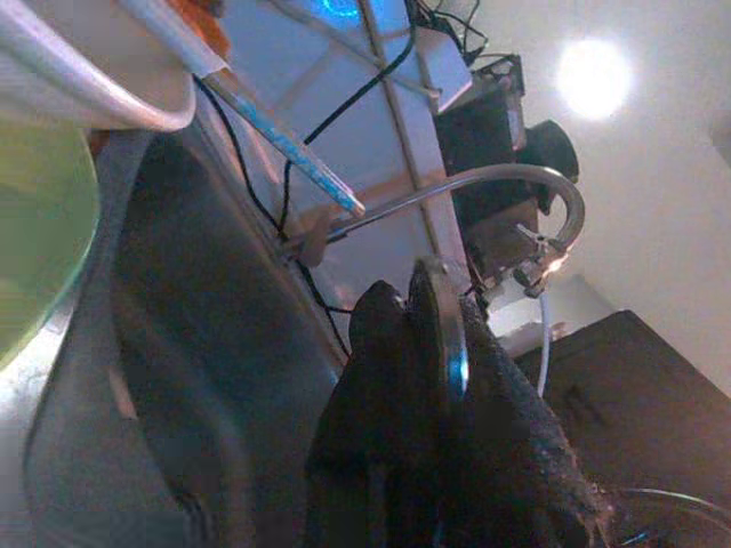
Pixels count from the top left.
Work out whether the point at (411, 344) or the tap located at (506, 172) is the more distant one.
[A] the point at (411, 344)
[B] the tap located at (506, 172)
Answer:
B
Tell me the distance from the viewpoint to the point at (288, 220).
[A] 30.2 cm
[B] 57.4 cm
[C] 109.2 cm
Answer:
B
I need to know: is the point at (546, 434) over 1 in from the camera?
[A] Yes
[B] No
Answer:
A
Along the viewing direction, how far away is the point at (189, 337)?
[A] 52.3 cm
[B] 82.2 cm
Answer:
A
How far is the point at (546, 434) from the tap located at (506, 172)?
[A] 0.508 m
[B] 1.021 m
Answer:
A
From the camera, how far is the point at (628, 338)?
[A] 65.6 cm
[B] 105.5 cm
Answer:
A
